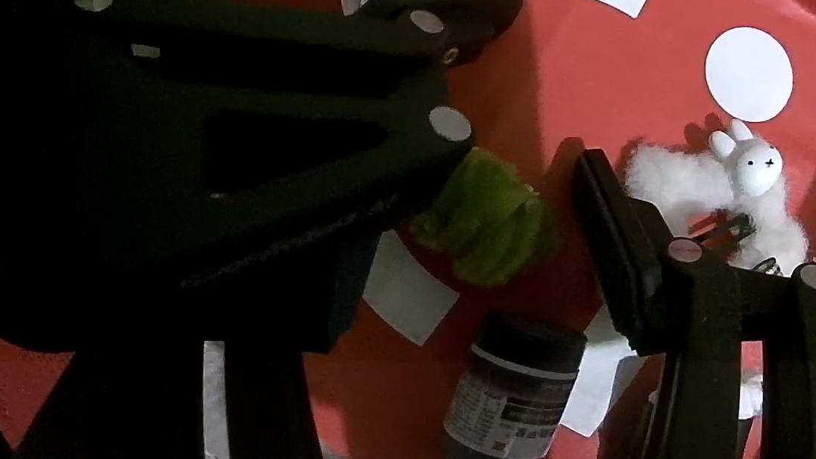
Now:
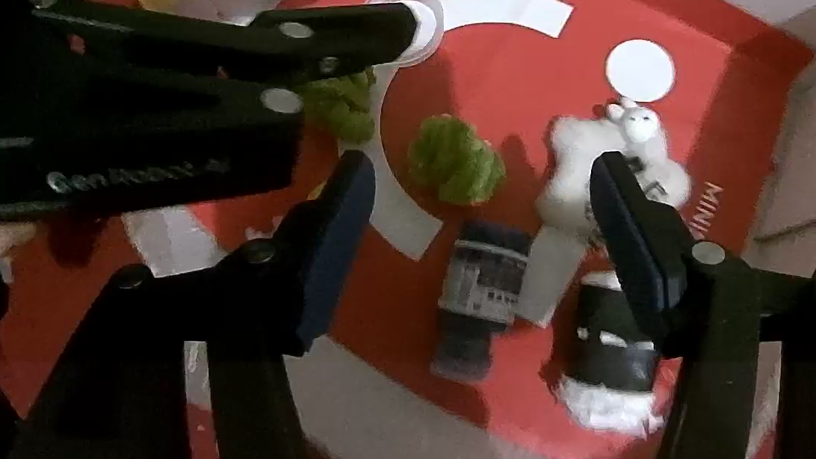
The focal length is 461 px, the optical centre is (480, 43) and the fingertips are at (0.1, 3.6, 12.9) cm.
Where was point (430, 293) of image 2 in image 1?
[434, 398]
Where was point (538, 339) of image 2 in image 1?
[578, 449]
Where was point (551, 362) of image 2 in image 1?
out of view
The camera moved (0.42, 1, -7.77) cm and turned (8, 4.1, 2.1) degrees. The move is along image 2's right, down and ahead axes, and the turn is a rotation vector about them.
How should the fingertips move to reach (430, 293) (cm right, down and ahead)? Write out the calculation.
In image 1: (434, 398)
Lens distortion: too large to triangulate
Depth ≈ 16.9 cm
Right of the camera ≈ -2.1 cm
Down from the camera ≈ 10.3 cm
From the fingertips = (right, down, depth) - fingertips = (-2.1, 10.3, 16.9) - (0.1, 3.6, 12.9) = (-2.2, 6.7, 4.0) cm
Would the fingertips close on that exact spot? no
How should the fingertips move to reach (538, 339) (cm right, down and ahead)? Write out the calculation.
In image 1: (578, 449)
Lens distortion: too large to triangulate
Depth ≈ 15.6 cm
Right of the camera ≈ 2.3 cm
Down from the camera ≈ 11.8 cm
From the fingertips = (right, down, depth) - fingertips = (2.3, 11.8, 15.6) - (0.1, 3.6, 12.9) = (2.2, 8.2, 2.7) cm
Would the fingertips close on that exact spot? no
